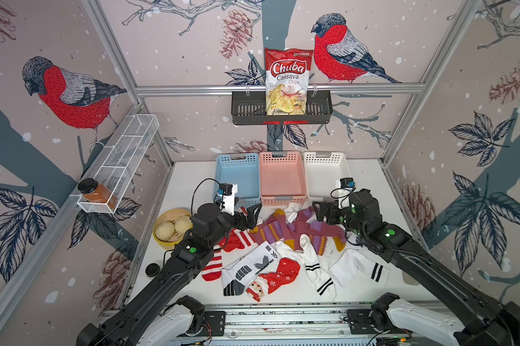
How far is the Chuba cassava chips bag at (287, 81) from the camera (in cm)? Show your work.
Actual size ~ 17.1 cm
Edges: (265, 81), (309, 81)
Size in the image = 309 - 265 = 44 px
Focal length ~ 230 px
Depth = focal length * actual size / size in the image = 230 * 17.1 / 44 = 89.4 cm
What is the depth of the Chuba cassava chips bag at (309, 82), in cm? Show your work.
Actual size ~ 23.8 cm
Edges: (305, 114), (313, 50)
Size in the image = sqrt((313 - 305)**2 + (114 - 50)**2) = 64 px
Depth = focal length * actual size / size in the image = 230 * 23.8 / 64 = 85.5 cm
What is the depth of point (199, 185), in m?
0.537
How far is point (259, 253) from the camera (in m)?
0.892
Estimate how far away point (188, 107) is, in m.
1.048
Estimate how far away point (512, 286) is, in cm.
64.2
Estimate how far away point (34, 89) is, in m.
0.563
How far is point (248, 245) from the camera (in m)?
0.921
